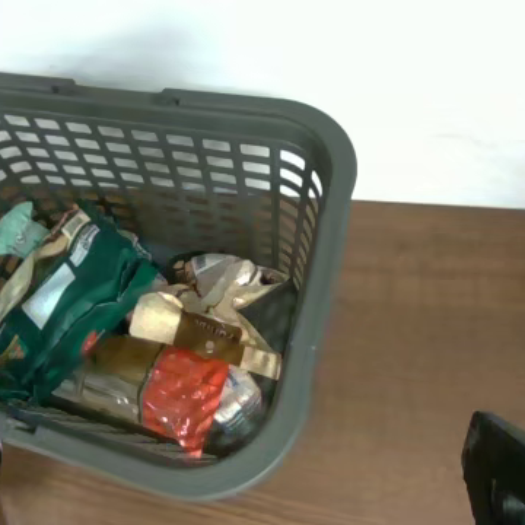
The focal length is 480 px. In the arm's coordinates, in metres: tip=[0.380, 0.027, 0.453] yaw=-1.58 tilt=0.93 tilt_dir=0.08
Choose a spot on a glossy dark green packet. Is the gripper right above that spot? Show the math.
Glossy dark green packet: at (92, 282)
Where the gripper would land: (284, 502)
Error right in the image ≈ -0.167 m
Error up in the image ≈ 0.179 m
Image right, in the arm's axes = (cos(yaw), sin(yaw)) = (cos(-1.58), sin(-1.58)) = (-0.009, -1.000)
Image up, in the arm's axes = (-sin(yaw), cos(yaw)) = (1.000, -0.009)
Move = error right * image right + error up * image up = -0.167 * (-0.009, -1.000) + 0.179 * (1.000, -0.009) = (0.181, 0.165) m
New position = tip + move = (0.380, 0.027) + (0.181, 0.165) = (0.561, 0.192) m
Distance to move = sqrt(0.181^2 + 0.165^2) = 0.245 m
Lined up (within 0.02 m)? 0.245 >= 0.02, so no
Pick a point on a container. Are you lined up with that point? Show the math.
Container: at (218, 172)
Where the gripper would land: (284, 502)
Error right in the image ≈ -0.049 m
Error up in the image ≈ 0.288 m
Image right, in the arm's axes = (cos(yaw), sin(yaw)) = (cos(-1.58), sin(-1.58)) = (-0.009, -1.000)
Image up, in the arm's axes = (-sin(yaw), cos(yaw)) = (1.000, -0.009)
Move = error right * image right + error up * image up = -0.049 * (-0.009, -1.000) + 0.288 * (1.000, -0.009) = (0.288, 0.046) m
New position = tip + move = (0.380, 0.027) + (0.288, 0.046) = (0.668, 0.073) m
Distance to move = sqrt(0.288^2 + 0.046^2) = 0.292 m
Lined up (within 0.02 m)? 0.292 >= 0.02, so no
